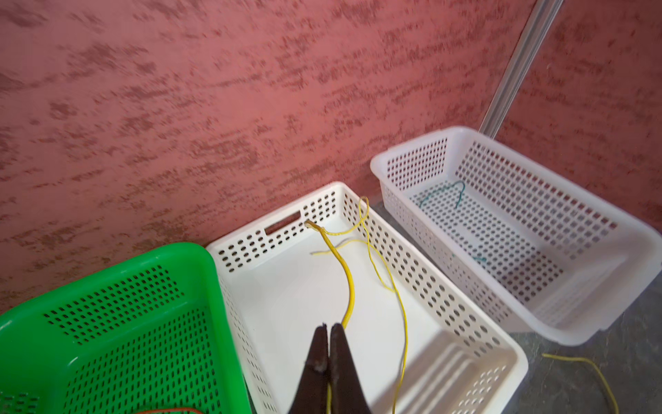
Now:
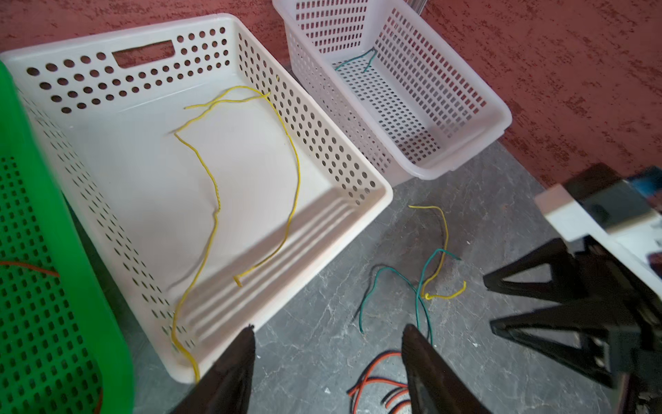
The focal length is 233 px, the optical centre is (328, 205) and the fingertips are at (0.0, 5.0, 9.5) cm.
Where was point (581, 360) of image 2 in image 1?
out of view
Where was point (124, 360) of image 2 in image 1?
out of view
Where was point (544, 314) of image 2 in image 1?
out of view
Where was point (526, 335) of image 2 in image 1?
out of view
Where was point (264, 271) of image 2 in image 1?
out of view
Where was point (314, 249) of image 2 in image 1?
[436, 412]
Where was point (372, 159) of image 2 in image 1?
[484, 307]
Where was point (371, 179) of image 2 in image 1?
[494, 335]
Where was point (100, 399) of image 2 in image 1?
out of view
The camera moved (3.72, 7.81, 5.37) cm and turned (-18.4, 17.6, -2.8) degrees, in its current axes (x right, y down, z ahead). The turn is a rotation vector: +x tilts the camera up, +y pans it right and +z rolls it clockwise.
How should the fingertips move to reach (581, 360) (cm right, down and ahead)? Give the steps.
In image 1: out of view, so can't triangulate
Depth ≈ 18.3 cm
Right of the camera ≈ 20.0 cm
Down from the camera ≈ 11.4 cm
Offset = (right, down, depth) - fingertips = (20.0, 11.4, 18.3) - (0.0, 5.0, 9.5) = (20.0, 6.4, 8.8) cm
Between the fingers? no
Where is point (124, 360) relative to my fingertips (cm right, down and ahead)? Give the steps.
In image 1: out of view, so can't triangulate
Depth ≈ 14.2 cm
Right of the camera ≈ -12.5 cm
Down from the camera ≈ 8.9 cm
Offset = (right, down, depth) - fingertips = (-12.5, 8.9, 14.2) - (0.0, 5.0, 9.5) = (-12.5, 3.9, 4.7) cm
Between the fingers? no
